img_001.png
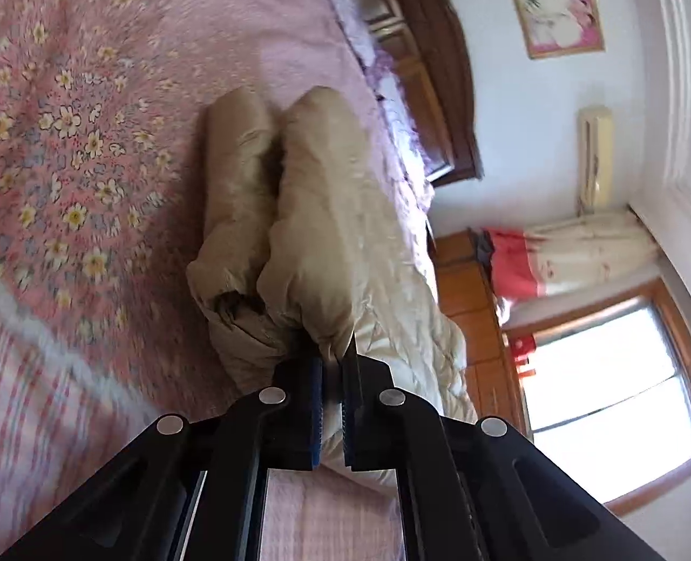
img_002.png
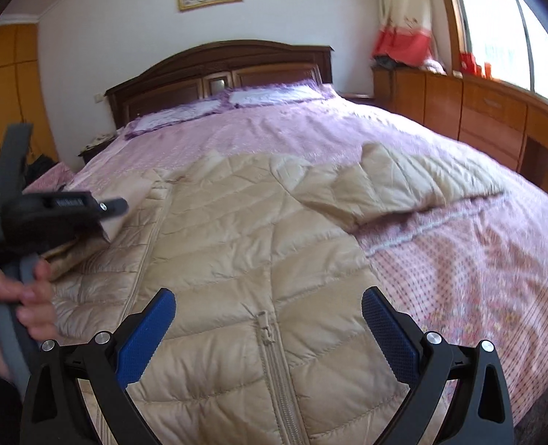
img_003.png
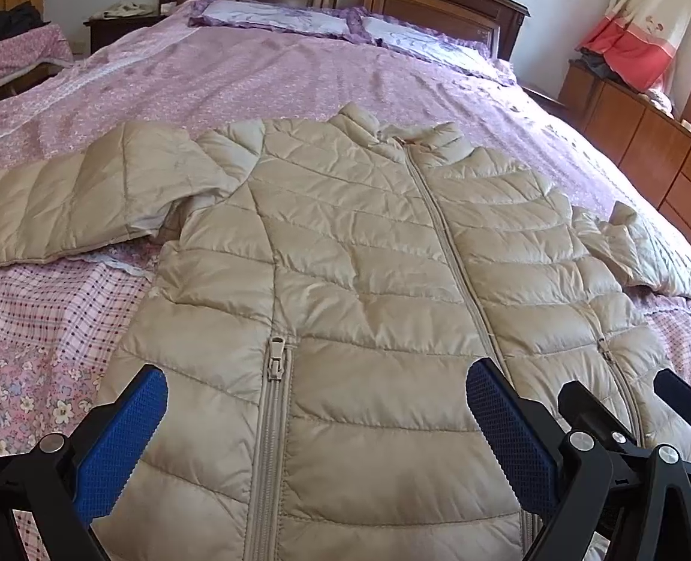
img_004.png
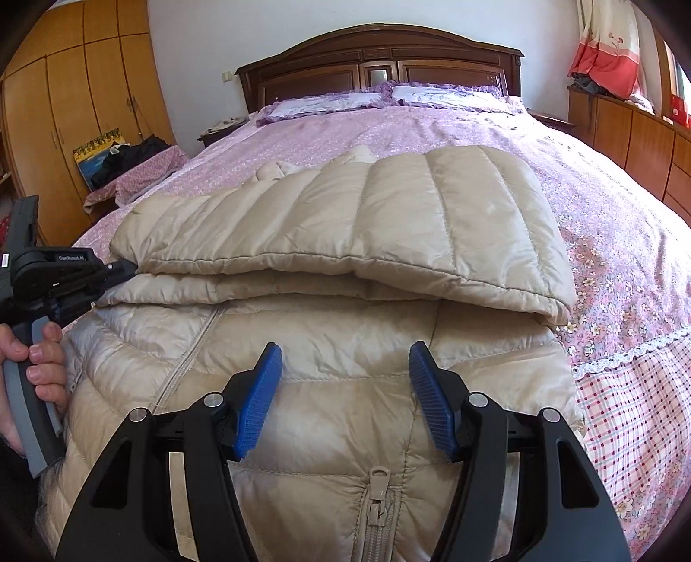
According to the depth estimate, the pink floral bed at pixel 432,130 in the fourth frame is 0.6 metres from the camera.
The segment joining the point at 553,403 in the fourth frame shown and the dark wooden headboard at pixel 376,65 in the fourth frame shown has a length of 2.0 metres.
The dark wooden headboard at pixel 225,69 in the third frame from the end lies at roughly 1.6 metres from the camera.
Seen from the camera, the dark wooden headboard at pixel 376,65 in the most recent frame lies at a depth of 1.3 metres.
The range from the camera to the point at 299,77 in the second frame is 1.7 metres.
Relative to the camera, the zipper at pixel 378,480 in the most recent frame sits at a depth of 0.1 metres.
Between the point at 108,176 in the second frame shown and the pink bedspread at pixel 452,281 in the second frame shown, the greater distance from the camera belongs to the point at 108,176 in the second frame shown.
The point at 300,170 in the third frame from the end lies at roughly 0.3 metres from the camera.
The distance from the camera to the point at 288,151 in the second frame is 0.5 metres.
